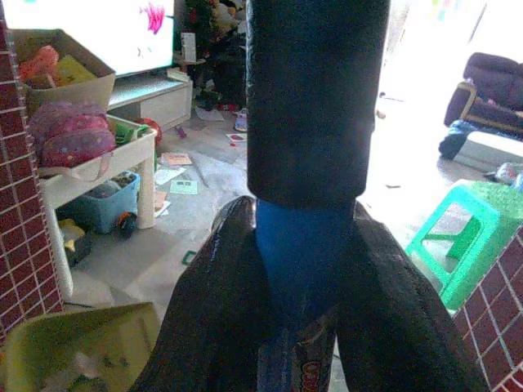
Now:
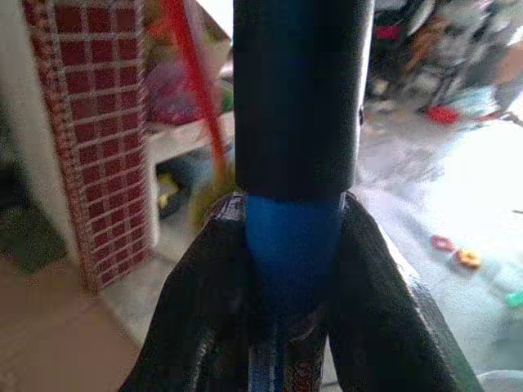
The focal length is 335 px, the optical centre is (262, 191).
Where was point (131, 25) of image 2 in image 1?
[8, 71]
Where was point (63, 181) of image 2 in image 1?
out of view
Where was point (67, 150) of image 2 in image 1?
out of view
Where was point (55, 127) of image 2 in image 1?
out of view
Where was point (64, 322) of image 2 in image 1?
out of view
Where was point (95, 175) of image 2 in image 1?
out of view
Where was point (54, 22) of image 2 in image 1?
out of view
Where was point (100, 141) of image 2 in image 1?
out of view
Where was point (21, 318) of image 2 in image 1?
out of view
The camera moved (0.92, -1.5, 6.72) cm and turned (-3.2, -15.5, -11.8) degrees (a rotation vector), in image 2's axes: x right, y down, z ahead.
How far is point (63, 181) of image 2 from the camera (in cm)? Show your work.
In image 1: out of view, so can't triangulate
Depth ≈ 65.6 cm
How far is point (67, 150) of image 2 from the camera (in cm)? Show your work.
In image 1: out of view, so can't triangulate
Depth ≈ 60.6 cm
